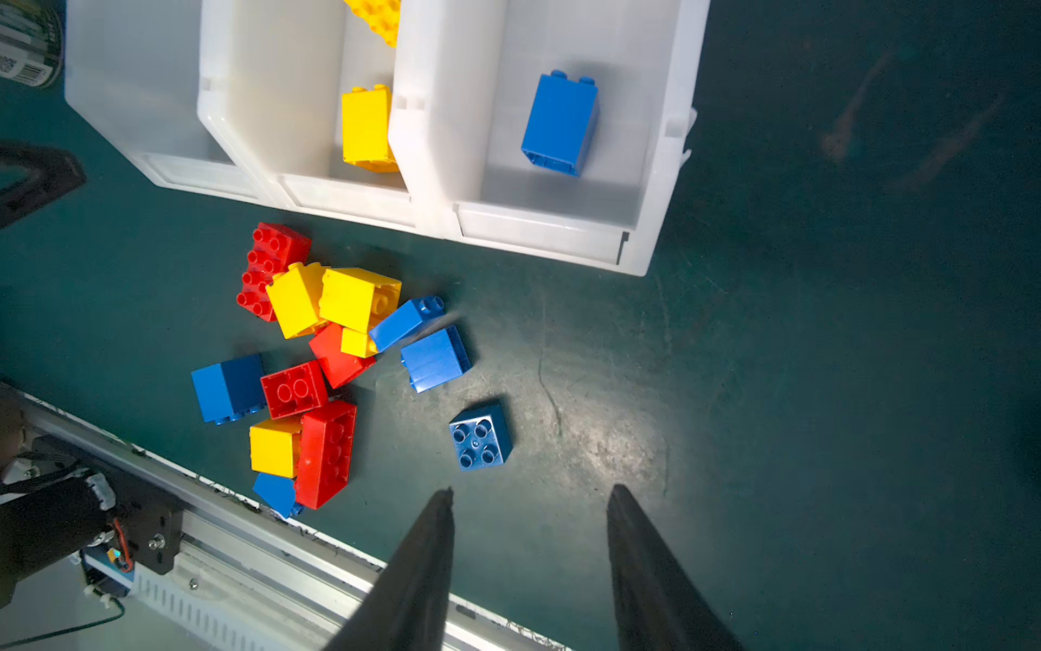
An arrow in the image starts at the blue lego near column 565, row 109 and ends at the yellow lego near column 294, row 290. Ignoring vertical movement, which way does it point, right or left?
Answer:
left
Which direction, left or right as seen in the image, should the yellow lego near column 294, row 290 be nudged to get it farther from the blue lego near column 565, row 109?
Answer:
left
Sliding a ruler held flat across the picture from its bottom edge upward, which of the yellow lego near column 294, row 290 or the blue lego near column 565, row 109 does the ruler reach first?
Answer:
the yellow lego
